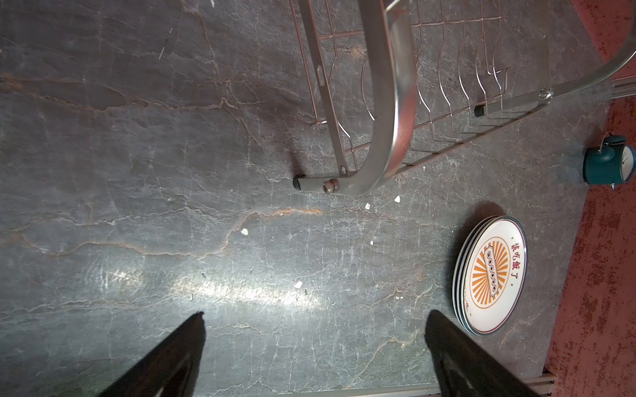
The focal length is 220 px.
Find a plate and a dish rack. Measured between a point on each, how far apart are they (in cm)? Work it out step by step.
Plate: pixel (491, 290), depth ≈ 37.3 cm
Dish rack: pixel (429, 114), depth ≈ 29.9 cm
Difference across the image ≈ 28.6 cm
Depth difference = 37.3 − 29.9 = 7.4 cm
Distance = √(difference across the image² + depth difference²) = √(28.6² + 7.4²) = 29.5 cm
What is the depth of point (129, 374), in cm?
6.5
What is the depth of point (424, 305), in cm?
32.9
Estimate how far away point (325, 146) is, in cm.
23.8
